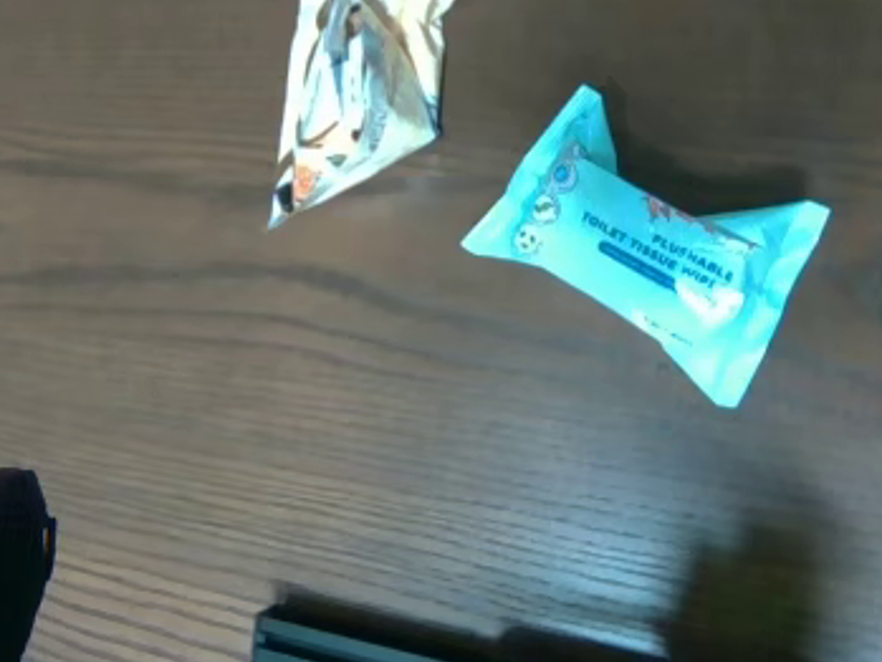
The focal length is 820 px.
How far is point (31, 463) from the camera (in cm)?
43.9
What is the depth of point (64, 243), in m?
0.458
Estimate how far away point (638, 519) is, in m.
0.339
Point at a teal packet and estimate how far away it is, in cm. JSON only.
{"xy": [691, 274], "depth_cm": 30.8}
